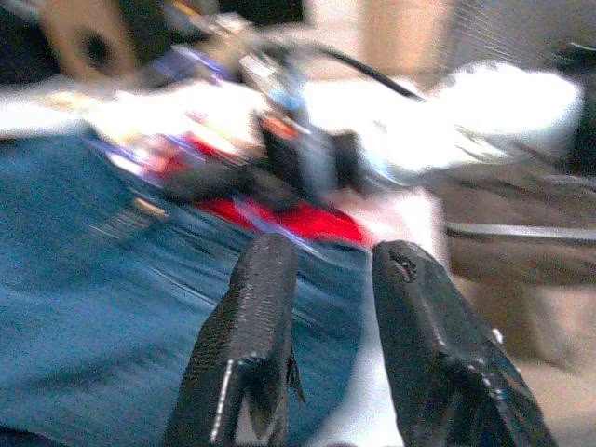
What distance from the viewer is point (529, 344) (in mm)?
873

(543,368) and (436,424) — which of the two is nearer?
(436,424)

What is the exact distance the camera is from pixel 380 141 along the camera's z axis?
276 mm

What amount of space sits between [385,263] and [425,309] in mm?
18

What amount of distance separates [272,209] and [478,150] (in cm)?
15.0

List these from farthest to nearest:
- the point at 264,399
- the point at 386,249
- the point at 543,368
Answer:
the point at 543,368
the point at 386,249
the point at 264,399

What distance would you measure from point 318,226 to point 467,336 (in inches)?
8.79

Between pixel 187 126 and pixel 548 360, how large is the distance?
913 millimetres

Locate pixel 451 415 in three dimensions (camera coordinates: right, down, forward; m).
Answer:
(0.025, 0.031, 0.061)

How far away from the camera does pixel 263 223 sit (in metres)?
0.272

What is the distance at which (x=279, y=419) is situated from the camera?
0.206 feet

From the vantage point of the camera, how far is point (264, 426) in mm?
61

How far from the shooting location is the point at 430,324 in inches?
2.49

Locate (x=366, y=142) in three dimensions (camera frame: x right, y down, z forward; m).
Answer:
(0.048, -0.060, 0.274)

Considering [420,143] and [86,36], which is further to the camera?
[86,36]

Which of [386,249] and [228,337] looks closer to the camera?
[228,337]

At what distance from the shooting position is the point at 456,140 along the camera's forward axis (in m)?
0.263

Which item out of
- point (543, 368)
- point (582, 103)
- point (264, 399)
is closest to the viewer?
point (264, 399)

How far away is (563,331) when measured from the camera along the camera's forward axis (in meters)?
0.879

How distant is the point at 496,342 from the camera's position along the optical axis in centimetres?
6.3

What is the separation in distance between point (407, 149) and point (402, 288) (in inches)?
8.67

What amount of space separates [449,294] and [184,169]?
0.773 feet

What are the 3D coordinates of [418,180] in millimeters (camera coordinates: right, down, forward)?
(89, -34, 284)
